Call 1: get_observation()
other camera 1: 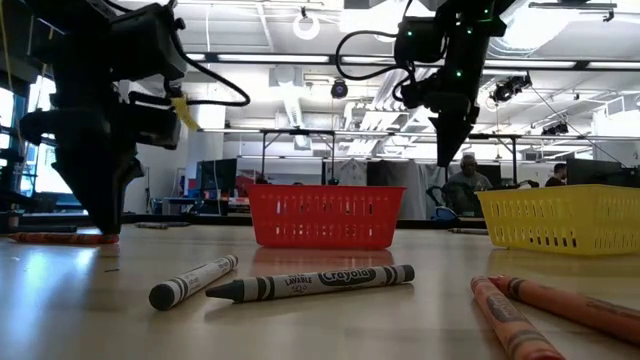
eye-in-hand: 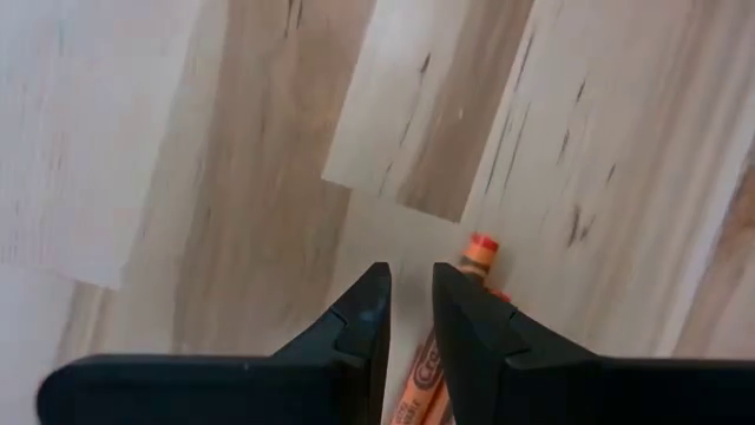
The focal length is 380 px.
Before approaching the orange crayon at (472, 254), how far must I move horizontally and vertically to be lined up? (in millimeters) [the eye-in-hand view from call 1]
right 18 millimeters; up 4 millimeters

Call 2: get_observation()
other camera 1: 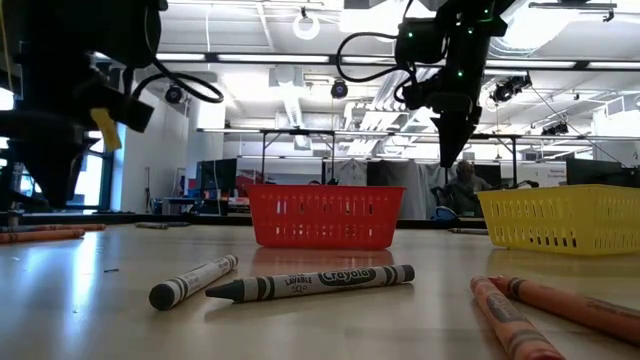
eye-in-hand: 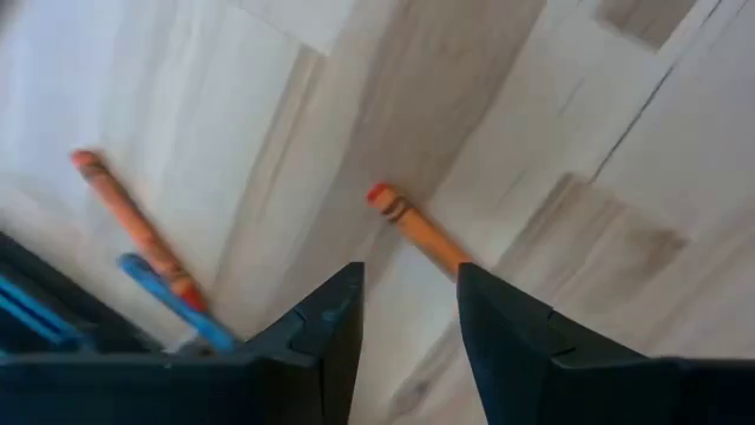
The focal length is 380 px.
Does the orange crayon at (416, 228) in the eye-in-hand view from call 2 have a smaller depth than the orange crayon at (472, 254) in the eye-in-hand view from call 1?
no

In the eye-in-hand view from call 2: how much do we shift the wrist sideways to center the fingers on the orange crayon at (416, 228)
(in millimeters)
right 3 millimeters

